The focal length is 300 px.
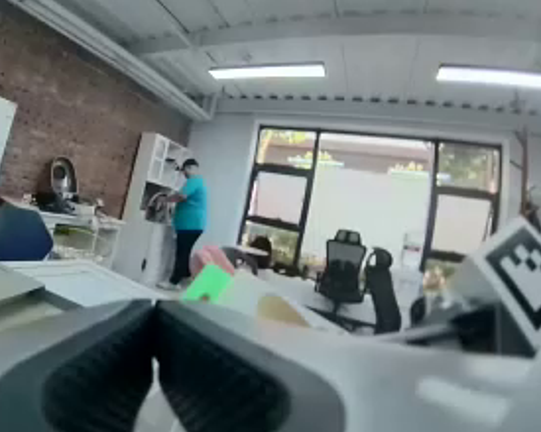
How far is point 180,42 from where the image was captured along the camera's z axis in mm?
2872

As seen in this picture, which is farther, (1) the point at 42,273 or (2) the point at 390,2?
(2) the point at 390,2

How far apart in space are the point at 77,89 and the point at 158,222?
1.928 m

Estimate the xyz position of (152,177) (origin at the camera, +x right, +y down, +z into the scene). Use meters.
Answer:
(-1.559, -0.495, 3.777)

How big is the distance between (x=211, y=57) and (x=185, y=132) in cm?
176.0

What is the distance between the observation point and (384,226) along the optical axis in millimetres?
4724

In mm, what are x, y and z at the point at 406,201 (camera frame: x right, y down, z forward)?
(2030, -170, 4667)

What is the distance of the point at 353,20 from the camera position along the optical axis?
2.421 metres

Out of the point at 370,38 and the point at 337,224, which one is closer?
the point at 370,38

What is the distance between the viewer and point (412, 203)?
4650 mm

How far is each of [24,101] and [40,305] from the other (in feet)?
8.576

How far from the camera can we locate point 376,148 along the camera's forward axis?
475.3 cm

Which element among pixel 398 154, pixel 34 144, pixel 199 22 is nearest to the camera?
pixel 34 144

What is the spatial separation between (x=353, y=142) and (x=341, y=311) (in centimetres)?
247.6

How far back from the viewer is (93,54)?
2655mm

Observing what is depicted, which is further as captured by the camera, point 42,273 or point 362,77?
point 362,77

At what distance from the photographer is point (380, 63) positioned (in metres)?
3.242

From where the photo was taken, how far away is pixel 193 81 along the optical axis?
4214 millimetres

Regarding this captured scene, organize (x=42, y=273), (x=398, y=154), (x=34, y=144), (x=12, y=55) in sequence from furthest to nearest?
(x=398, y=154), (x=34, y=144), (x=12, y=55), (x=42, y=273)

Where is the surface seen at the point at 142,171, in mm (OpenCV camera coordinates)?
(-1670, -566, 3682)

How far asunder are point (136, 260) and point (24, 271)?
9.449ft

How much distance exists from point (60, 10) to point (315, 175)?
4189 millimetres

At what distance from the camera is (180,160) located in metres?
4.349
